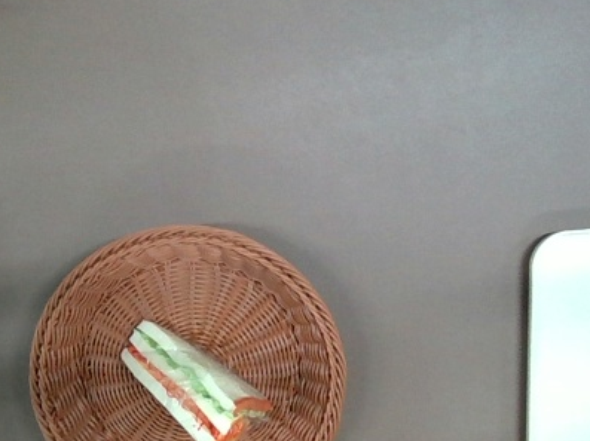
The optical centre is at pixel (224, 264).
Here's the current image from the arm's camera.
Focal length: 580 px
**Question:** Provide the 3D position vector of the small triangular plastic-wrapped sandwich in the camera's frame, axes x right, y down, z forward, in inches.
**Answer:** (-0.3, 4.5, 18.6)

